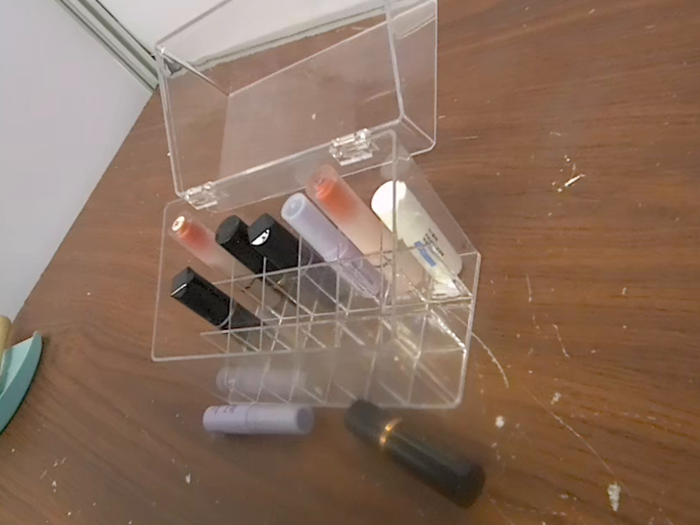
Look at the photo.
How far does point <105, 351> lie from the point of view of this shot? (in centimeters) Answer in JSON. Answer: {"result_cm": 53.6}
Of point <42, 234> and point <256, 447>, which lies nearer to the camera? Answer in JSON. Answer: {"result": "point <256, 447>"}
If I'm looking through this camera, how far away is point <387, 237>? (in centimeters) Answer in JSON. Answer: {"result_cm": 30.4}
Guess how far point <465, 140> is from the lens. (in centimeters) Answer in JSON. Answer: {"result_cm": 40.3}
